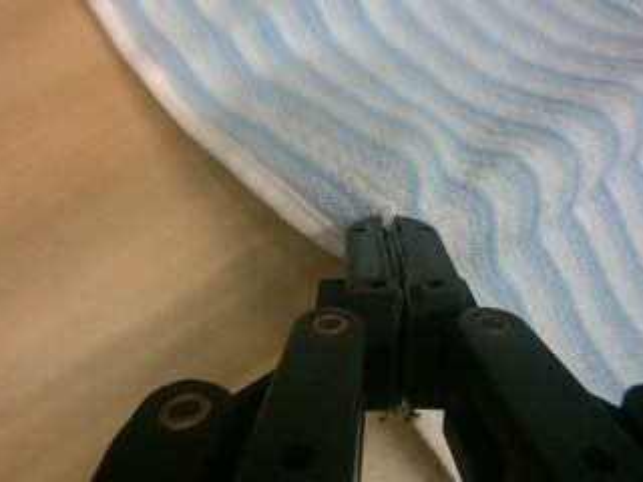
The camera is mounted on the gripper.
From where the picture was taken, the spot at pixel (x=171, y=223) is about 14.8 centimetres away.
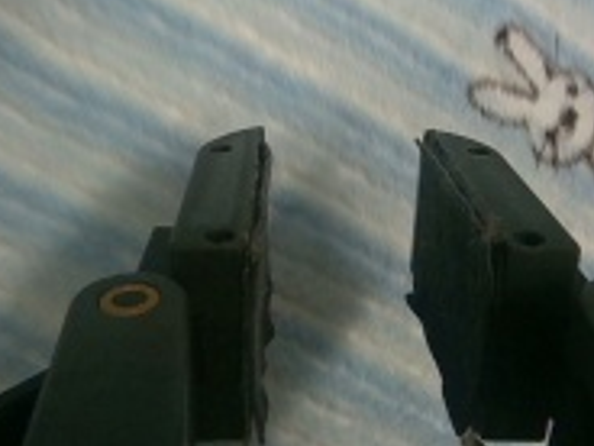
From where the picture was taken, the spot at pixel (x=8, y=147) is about 11.3 centimetres away.
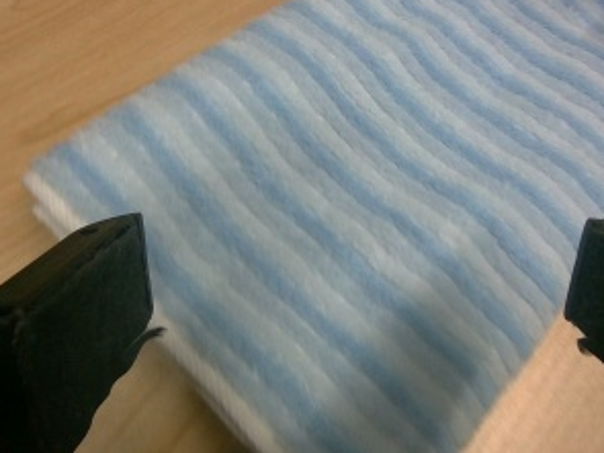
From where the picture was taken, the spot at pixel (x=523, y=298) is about 13.0 centimetres away.
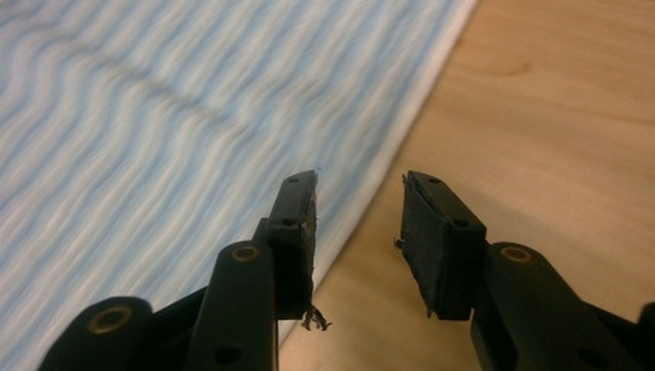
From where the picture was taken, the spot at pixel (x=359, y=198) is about 15.3 centimetres away.
